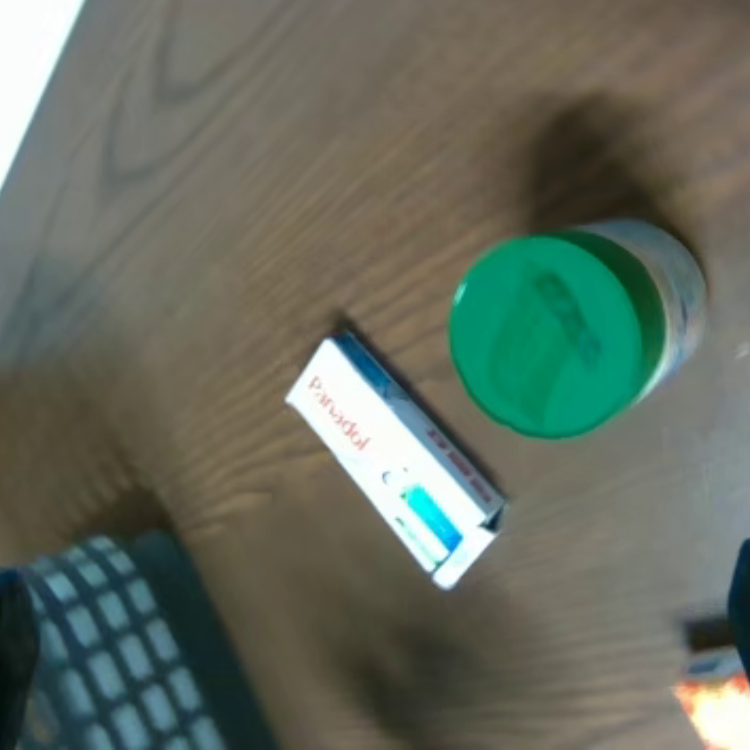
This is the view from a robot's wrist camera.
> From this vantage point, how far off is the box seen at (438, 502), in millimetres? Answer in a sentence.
The estimated depth of the box seen at (438, 502) from the camera is 330 mm.
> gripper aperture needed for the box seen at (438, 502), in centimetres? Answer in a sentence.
The span of the box seen at (438, 502) from edge to edge is 5.2 cm.
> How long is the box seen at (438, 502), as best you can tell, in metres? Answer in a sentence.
Measured end to end, the box seen at (438, 502) is approximately 0.129 m.
